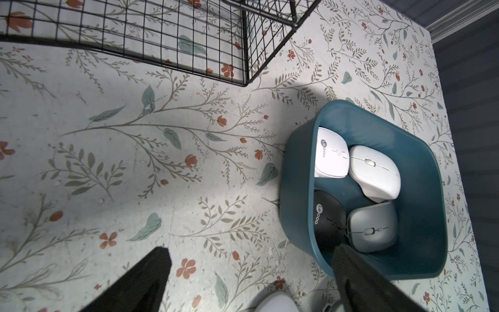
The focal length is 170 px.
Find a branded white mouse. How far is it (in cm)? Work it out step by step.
Position in the image: (331, 154)
Edges: (331, 177), (333, 131)
Size in pixels = sqrt((333 - 331)**2 + (177 - 131)**2) = 46 px
True size ~ 5.6 cm
Depth = focal length * true size / size in pixels = 170 * 5.6 / 46 = 20.7 cm
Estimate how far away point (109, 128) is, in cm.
15.1
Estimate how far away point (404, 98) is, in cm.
37.2
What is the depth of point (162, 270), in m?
0.09
